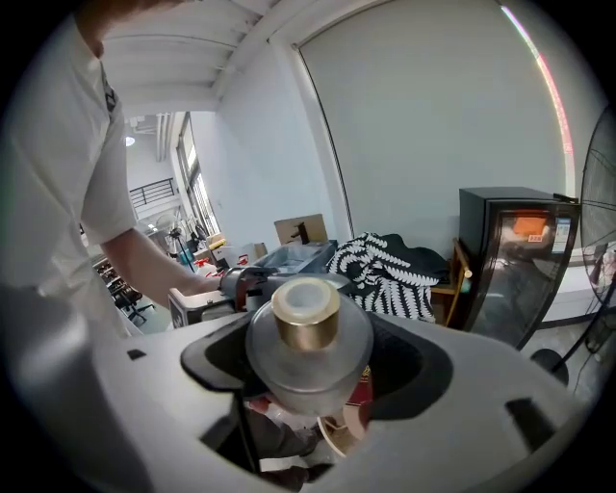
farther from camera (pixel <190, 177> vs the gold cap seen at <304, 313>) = pixel <190, 177>
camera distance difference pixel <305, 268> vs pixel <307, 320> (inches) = 29.2
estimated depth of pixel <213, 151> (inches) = 71.8
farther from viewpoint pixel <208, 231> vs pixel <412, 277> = pixel <208, 231>
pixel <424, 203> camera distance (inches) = 32.6
